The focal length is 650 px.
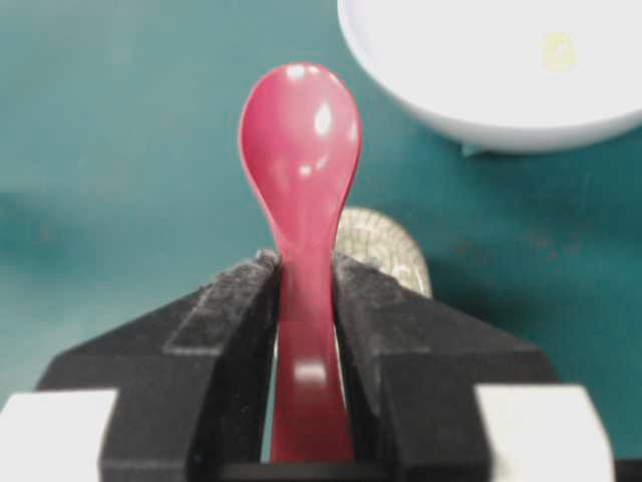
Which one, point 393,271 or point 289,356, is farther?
point 393,271

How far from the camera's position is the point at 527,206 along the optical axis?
11.02 inches

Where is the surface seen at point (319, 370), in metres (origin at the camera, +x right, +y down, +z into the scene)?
(0.001, 0.028, 0.154)

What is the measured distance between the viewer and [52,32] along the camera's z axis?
1.348 feet

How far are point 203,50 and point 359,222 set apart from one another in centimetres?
17.5

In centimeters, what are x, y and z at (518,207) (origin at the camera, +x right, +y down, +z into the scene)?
(8.7, -1.9, 28.1)

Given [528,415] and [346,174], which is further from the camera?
[346,174]

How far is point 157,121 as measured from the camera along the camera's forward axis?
1.154 feet

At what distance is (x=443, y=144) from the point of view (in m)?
0.305

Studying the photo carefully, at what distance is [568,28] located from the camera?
0.306 metres

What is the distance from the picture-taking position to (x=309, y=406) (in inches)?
5.90

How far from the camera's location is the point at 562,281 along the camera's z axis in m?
0.261

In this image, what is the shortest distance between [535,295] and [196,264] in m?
0.149

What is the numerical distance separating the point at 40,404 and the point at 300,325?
8.6cm

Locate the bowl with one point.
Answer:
[483,111]

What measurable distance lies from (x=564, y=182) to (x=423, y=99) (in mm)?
91

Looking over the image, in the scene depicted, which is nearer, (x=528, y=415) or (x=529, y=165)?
(x=528, y=415)

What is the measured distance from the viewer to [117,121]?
0.358 m

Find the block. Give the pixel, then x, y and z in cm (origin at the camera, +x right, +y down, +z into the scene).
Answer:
(557,50), at (10.6, -8.8, 28.7)
